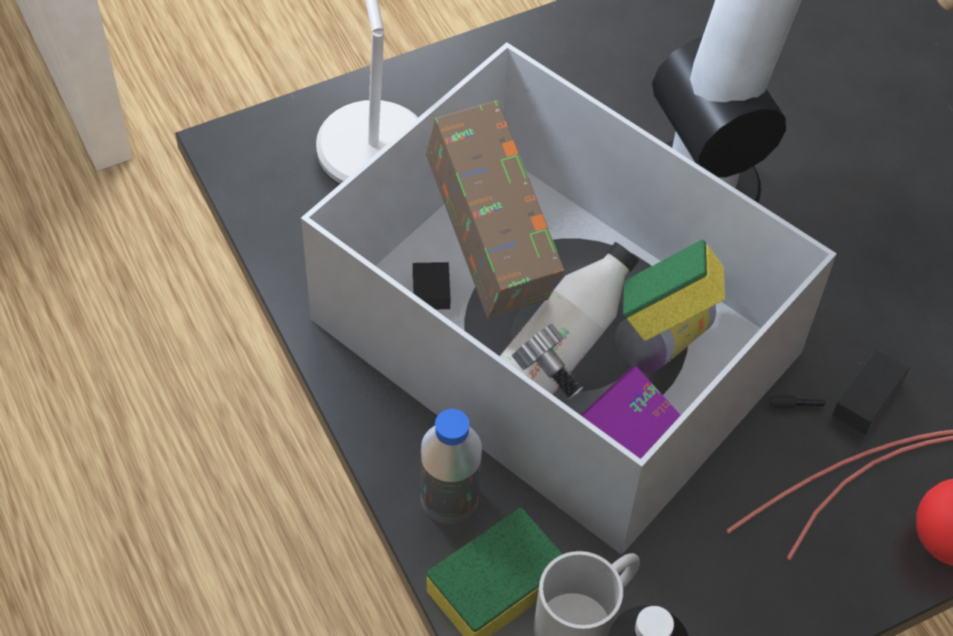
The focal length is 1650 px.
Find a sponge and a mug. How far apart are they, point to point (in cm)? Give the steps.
Sponge: pixel (674, 290), depth ≈ 149.6 cm
Mug: pixel (581, 594), depth ≈ 151.0 cm
Offset across the image ≈ 29.1 cm
Depth offset = 151.0 - 149.6 = 1.4 cm
Distance = √(offset across the image² + depth offset²) = √(29.1² + 1.4²) = 29.1 cm
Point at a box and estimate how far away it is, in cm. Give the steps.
Location: (493, 209)
Edges: (457, 112), (529, 304)
Size in pixels = √((529 - 457)² + (304 - 112)²) = 205 px
Actual size ≈ 19.0 cm
Distance from the camera = focal length × actual size / size in pixels = 1650 × 19.0 / 205 = 152.9 cm
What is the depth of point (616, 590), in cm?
144.4
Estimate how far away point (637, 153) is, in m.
1.63
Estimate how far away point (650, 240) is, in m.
1.72
